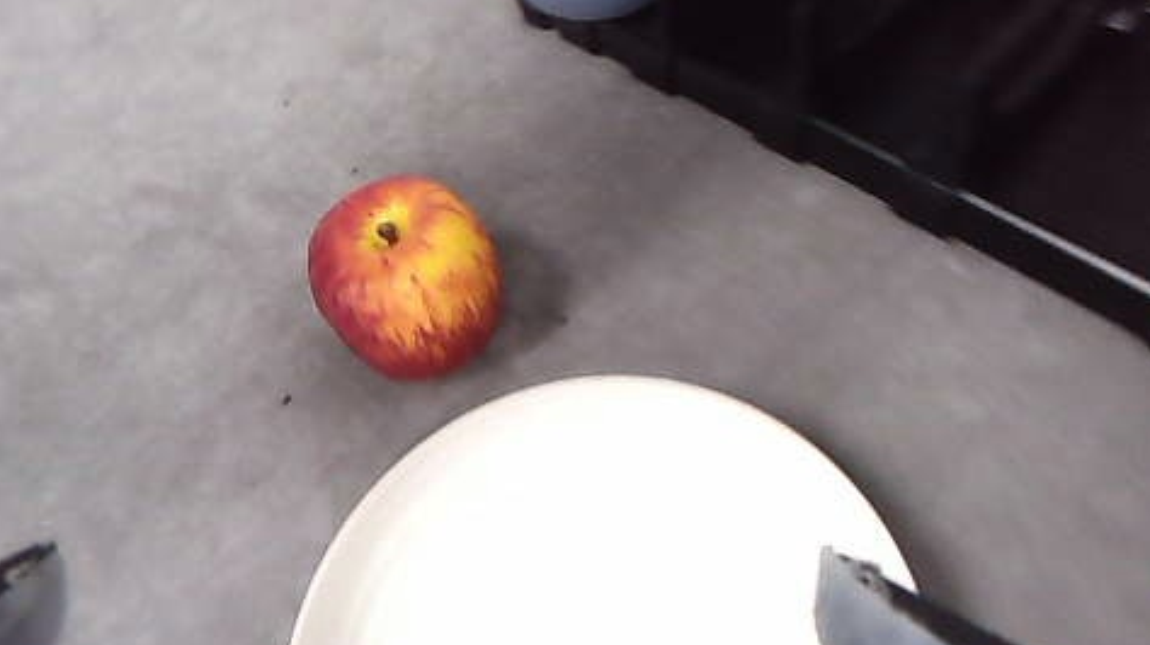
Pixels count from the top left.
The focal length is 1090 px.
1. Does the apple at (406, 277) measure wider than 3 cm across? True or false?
True.
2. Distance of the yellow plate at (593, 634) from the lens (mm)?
362 mm.
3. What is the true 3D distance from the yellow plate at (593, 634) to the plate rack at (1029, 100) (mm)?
239 mm.
